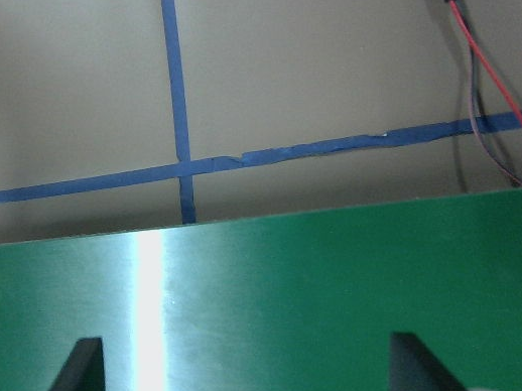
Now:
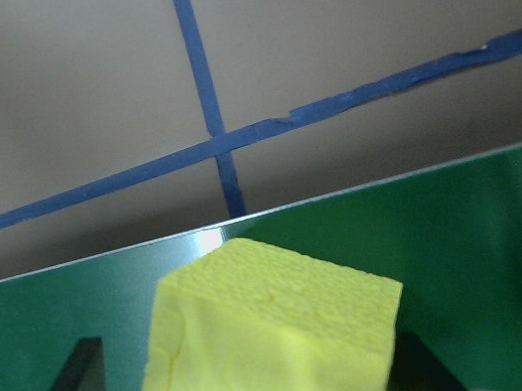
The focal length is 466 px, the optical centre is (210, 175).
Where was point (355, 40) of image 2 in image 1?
[298, 110]
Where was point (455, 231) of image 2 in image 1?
[334, 256]
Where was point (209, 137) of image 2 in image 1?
[176, 161]
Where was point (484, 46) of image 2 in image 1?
[385, 134]
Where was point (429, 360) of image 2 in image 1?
on the gripper
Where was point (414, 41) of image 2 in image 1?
[339, 120]
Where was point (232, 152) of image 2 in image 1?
[193, 176]
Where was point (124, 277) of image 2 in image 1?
[95, 257]
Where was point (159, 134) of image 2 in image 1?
[136, 151]
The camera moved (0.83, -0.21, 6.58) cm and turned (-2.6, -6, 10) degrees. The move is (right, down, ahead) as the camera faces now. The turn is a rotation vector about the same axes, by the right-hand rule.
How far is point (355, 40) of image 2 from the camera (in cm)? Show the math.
Same point in image 1: (298, 110)
Lens distortion: small
Corrected for the turn = (298, 110) rotated by (2.6, 6, -10) degrees = (335, 67)
Disparity in y = 67 − 40 = 27 px
Pixels from centre = 67 − 175 = -108 px
Depth = (focal length × move down − pixels from centre × move ahead) ÷ disparity = (466 × (-0.21) − (-108) × 6.58) ÷ 27 = (-97.86 − (-710.64)) ÷ 27 = 612.78 ÷ 27 = 22.7 cm
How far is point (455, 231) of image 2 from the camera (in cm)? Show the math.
Same point in image 1: (334, 256)
Lens distortion: small
Corrected for the turn = (334, 256) rotated by (2.6, 6, -10) degrees = (398, 209)
Disparity in x = 398 − 455 = -57 px
Pixels from centre = 398 − 210 = 188 px
Depth = (focal length × move right − pixels from centre × move ahead) ÷ disparity = (466 × 0.83 − 188 × 6.58) ÷ (-57) = (386.78 − 1237.04) ÷ (-57) = -850.26 ÷ (-57) = 14.9 cm
